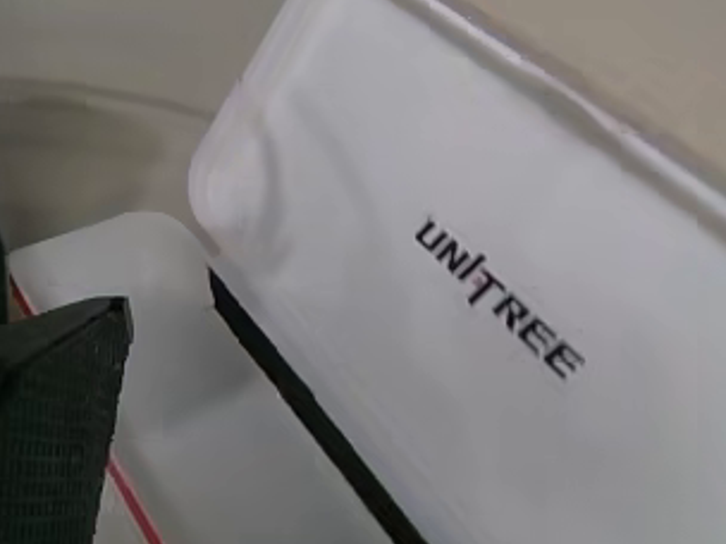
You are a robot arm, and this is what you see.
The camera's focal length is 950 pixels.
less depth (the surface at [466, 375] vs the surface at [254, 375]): surface at [466, 375]
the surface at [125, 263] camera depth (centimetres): 28.6
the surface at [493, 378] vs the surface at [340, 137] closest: surface at [493, 378]
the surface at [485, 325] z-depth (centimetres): 20.1
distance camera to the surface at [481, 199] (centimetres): 20.5
